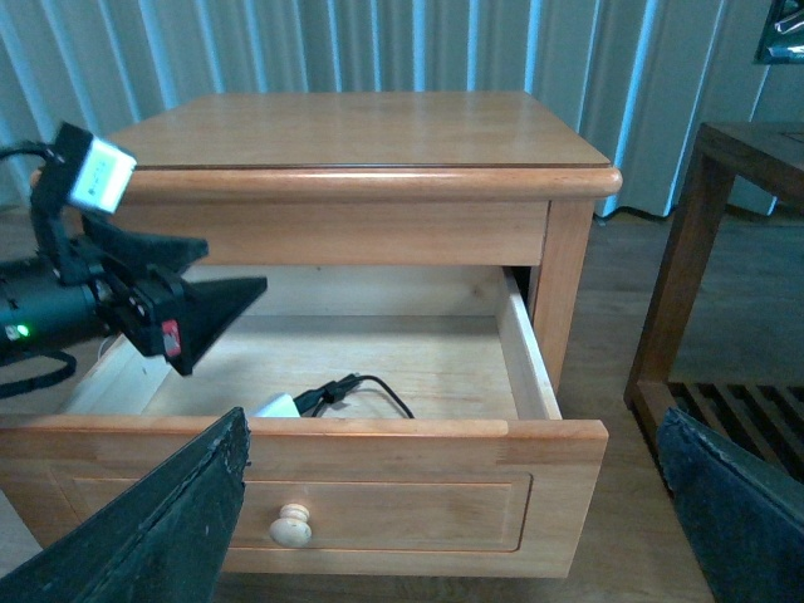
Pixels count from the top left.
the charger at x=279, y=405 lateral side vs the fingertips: Left.
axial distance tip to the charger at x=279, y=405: 0.201m.
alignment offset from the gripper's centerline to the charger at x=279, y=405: 0.098m left; 0.172m down.
